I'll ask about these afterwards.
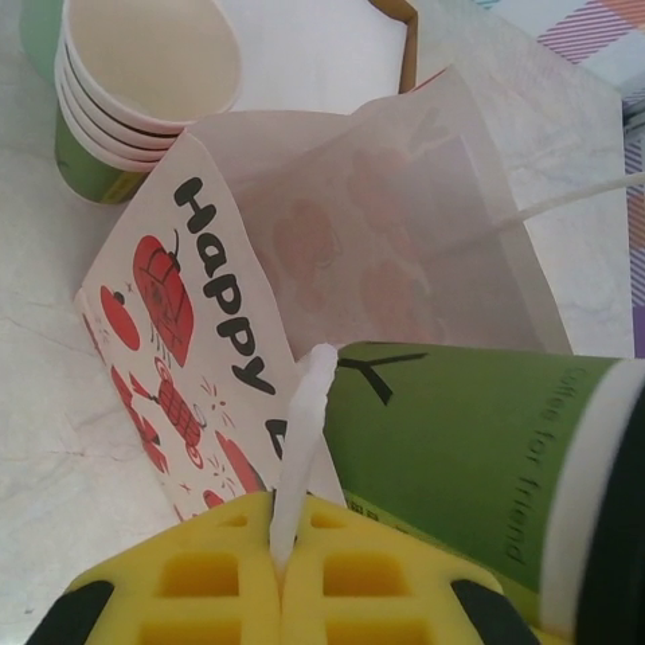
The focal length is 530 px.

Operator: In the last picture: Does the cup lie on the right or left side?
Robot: Left
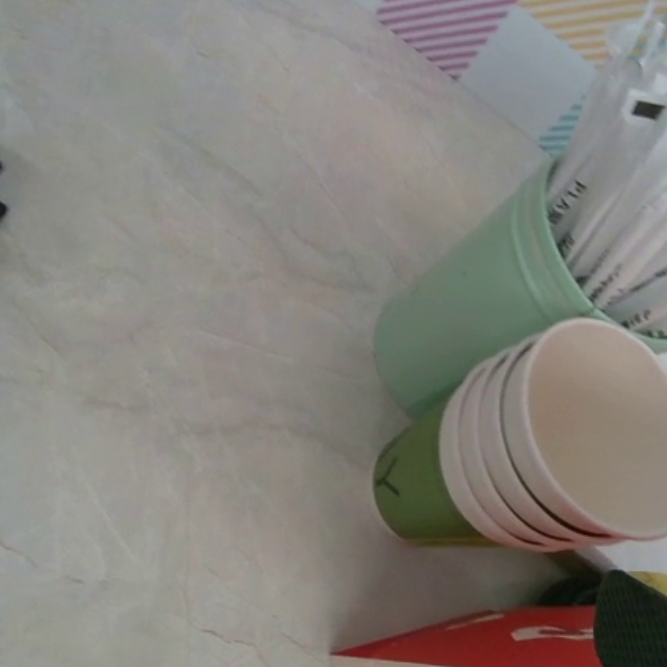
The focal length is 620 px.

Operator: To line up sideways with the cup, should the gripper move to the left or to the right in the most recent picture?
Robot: Right
